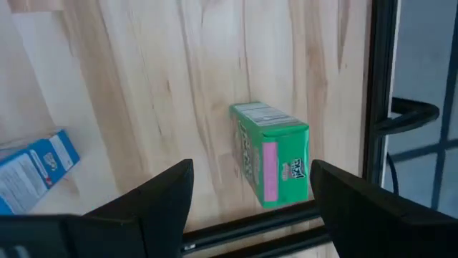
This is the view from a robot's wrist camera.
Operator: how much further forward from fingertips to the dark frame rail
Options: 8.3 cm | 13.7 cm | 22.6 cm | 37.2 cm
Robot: 22.6 cm
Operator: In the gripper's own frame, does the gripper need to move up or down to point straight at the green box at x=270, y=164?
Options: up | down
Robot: down
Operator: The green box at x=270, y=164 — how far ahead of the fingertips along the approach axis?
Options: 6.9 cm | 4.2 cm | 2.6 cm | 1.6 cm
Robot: 6.9 cm
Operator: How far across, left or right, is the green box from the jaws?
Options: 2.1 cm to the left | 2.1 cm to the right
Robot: 2.1 cm to the right
